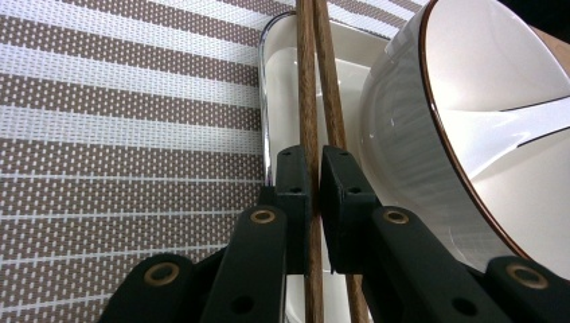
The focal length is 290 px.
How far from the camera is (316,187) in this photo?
0.331ft

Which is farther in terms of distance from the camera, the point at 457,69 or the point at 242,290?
the point at 457,69

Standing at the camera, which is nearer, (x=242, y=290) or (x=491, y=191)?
(x=242, y=290)

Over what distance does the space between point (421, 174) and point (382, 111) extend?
2.7 centimetres

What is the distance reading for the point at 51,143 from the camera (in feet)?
0.314

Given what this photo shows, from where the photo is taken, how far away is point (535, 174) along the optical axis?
0.145 metres

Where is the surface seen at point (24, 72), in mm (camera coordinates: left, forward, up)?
(88, 98, 30)

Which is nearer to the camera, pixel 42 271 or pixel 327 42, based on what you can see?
pixel 42 271

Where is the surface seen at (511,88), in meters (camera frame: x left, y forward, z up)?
(-0.114, 0.146, 0.037)

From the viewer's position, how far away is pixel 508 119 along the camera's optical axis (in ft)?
0.441

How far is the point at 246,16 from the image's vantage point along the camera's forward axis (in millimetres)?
146

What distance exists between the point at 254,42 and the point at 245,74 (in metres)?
0.020

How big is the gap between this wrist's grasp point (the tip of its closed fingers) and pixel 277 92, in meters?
0.050

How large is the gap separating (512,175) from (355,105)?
0.299ft

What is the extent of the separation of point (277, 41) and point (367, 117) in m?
0.061

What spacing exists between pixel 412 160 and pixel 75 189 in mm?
109

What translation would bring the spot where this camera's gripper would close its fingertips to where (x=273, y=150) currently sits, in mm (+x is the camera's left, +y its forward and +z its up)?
(15, 17, 13)

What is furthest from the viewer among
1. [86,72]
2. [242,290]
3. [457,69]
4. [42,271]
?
[457,69]

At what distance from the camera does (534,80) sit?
0.141 m

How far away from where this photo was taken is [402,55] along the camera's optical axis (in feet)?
0.318

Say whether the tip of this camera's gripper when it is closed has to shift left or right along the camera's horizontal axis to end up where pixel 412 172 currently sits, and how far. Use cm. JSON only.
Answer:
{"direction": "right", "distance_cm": 3.0}

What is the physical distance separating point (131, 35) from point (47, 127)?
4.8cm

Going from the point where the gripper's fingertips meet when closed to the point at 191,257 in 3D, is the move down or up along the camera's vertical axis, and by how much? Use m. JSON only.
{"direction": "down", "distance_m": 0.027}

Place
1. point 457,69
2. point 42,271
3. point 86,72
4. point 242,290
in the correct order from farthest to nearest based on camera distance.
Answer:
point 457,69 > point 86,72 > point 42,271 > point 242,290

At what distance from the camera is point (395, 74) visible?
0.098 metres

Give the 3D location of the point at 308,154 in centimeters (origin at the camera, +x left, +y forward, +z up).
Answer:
(-0.8, 10.2, 0.3)

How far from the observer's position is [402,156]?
0.308 ft
